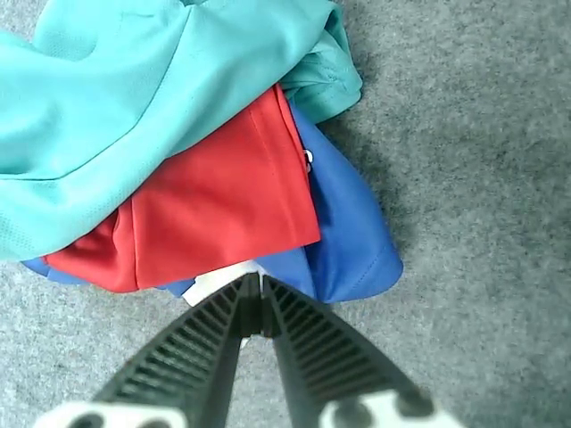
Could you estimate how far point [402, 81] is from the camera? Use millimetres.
265
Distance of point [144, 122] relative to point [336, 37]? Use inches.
4.9
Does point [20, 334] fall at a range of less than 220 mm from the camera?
No
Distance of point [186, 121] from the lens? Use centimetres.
18.4
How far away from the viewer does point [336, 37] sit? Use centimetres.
23.7
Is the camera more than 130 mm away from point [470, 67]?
Yes
